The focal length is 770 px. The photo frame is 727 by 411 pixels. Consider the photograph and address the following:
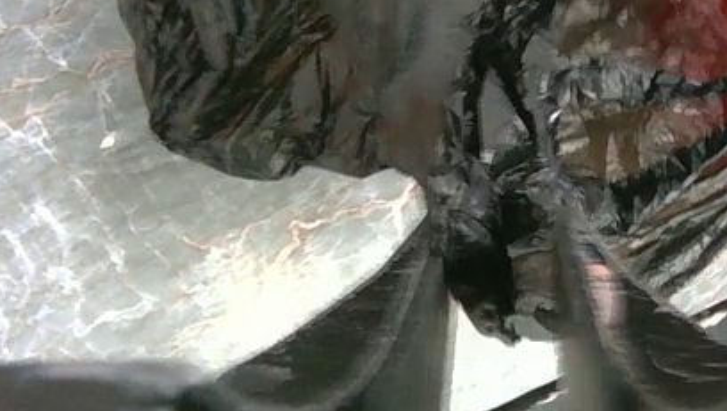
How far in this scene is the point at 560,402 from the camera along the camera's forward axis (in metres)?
0.40

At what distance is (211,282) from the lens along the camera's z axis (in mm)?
325

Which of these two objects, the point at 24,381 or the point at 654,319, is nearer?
the point at 24,381

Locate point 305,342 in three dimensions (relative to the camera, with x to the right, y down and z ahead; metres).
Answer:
(-0.006, 0.015, 0.090)

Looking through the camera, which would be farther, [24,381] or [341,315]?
[341,315]

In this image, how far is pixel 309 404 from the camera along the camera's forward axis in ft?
0.21

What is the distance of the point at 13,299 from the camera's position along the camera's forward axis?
299 millimetres

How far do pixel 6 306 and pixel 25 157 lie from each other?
5.2 centimetres

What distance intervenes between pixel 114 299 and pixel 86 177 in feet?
0.15

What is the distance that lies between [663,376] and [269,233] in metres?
0.27

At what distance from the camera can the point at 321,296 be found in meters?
0.34

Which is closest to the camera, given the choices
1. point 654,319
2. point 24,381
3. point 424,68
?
point 24,381

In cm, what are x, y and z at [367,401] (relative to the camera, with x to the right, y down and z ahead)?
(0.1, 1.8, 7.5)

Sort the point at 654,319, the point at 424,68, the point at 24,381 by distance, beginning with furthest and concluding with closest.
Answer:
the point at 424,68 > the point at 654,319 > the point at 24,381

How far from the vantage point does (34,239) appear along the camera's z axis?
0.30 m

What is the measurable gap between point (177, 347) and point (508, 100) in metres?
0.22

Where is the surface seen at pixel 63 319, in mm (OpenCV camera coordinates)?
(-105, 40, 305)

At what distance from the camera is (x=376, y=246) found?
1.161 ft

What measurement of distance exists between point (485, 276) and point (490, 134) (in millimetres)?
26

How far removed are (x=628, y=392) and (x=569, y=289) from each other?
4.4cm

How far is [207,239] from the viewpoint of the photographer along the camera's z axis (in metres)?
0.32

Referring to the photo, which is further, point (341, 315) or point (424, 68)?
point (424, 68)

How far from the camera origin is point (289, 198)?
0.34m
